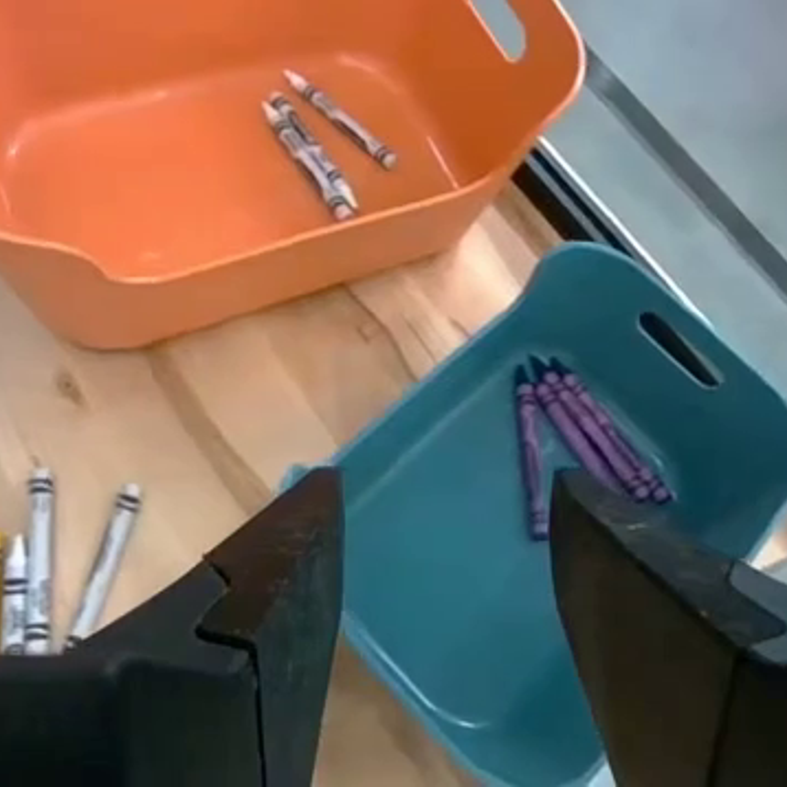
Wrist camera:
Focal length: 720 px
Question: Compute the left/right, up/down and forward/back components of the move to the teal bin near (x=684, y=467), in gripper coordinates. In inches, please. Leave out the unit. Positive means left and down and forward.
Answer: [-5.3, 4.2, 8.8]

